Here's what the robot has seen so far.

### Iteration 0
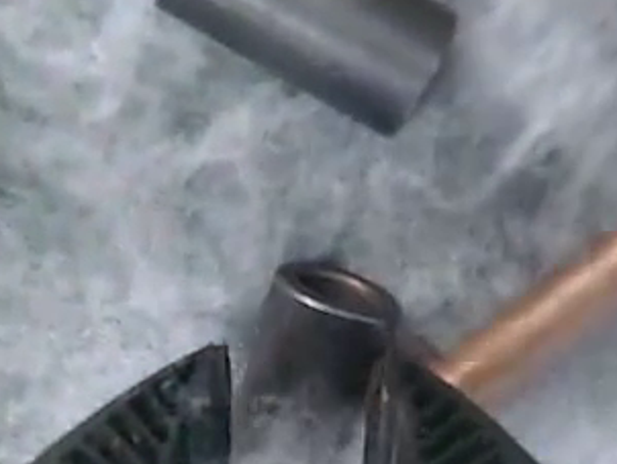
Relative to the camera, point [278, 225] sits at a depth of 13.0 centimeters.
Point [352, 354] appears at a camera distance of 12.5 centimeters.

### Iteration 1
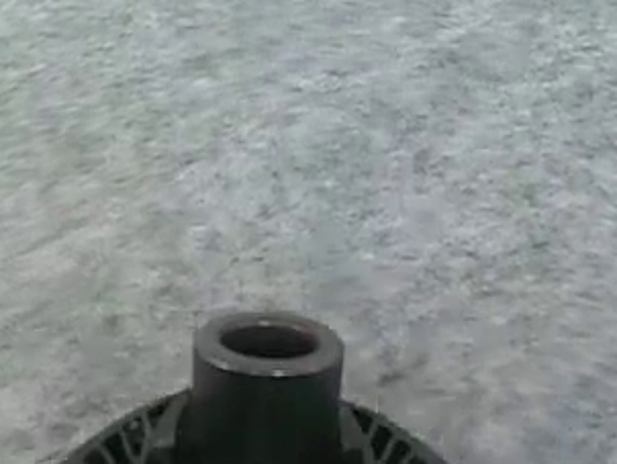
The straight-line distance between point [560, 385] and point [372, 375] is 3.2 centimeters.
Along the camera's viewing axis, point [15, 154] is 23.0 centimeters out.
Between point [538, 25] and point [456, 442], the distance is 15.7 centimeters.

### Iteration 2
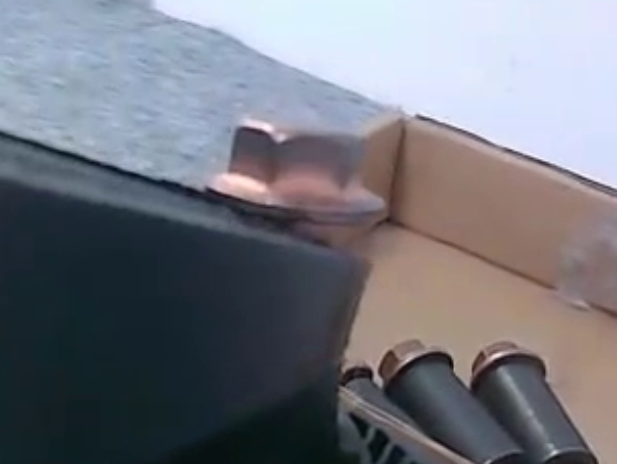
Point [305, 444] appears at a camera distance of 11.8 centimeters.

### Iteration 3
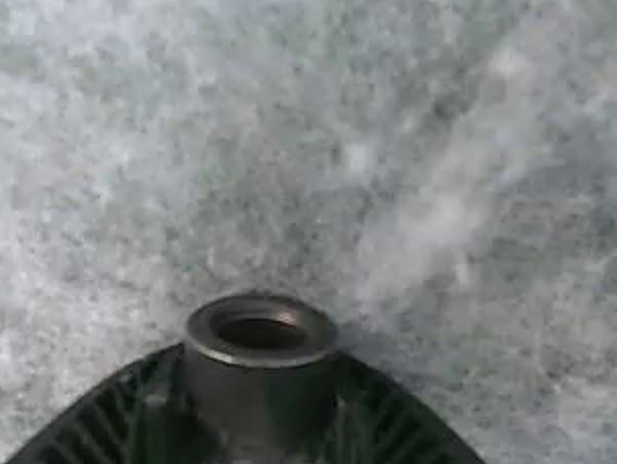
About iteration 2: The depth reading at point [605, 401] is 26.3 centimeters.
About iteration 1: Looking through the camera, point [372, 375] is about 16.0 centimeters away.
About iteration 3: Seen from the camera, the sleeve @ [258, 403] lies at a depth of 10.5 centimeters.
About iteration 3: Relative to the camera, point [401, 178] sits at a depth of 11.0 centimeters.
